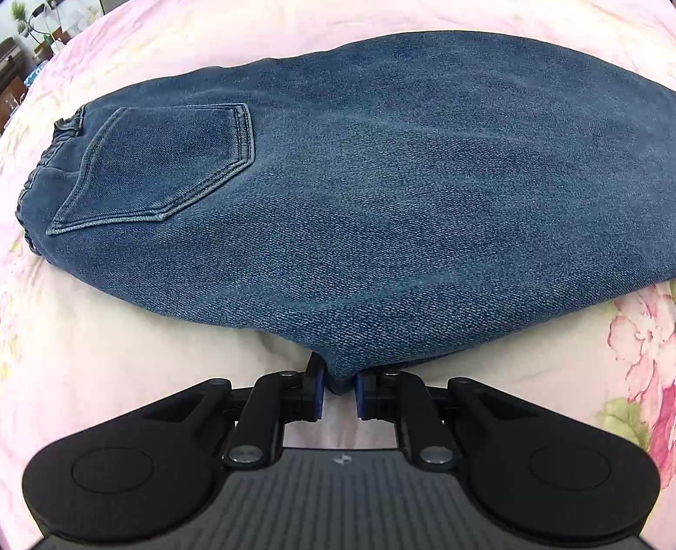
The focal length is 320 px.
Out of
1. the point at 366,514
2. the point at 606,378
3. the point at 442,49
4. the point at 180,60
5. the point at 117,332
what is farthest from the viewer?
the point at 180,60

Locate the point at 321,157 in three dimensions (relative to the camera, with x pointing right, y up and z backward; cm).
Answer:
(-0.9, 6.2, -16.3)

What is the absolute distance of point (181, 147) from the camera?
178mm

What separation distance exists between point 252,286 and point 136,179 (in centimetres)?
12.0

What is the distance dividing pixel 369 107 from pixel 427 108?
0.036 meters

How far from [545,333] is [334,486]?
0.418ft

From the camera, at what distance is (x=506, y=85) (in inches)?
6.83

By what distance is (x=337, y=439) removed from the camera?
0.422 ft

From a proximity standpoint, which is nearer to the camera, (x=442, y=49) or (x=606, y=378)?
(x=606, y=378)

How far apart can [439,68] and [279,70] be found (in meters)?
0.115

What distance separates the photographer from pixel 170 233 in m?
0.153

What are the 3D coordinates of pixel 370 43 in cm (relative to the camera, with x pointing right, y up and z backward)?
(2.4, 17.8, -19.9)

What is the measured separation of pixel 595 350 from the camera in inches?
4.65

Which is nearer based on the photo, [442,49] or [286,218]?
[286,218]

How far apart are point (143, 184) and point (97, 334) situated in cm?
10.2

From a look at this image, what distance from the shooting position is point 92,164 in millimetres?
173

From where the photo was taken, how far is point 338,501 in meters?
0.046

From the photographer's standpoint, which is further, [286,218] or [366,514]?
[286,218]

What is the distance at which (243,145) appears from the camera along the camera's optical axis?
0.568 feet

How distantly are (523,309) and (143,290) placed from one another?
0.186 meters

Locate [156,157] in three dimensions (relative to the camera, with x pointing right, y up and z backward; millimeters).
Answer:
(-119, 77, -177)

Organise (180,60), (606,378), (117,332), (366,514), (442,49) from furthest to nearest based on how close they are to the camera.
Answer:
(180,60) → (442,49) → (117,332) → (606,378) → (366,514)

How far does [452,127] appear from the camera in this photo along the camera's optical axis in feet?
0.536
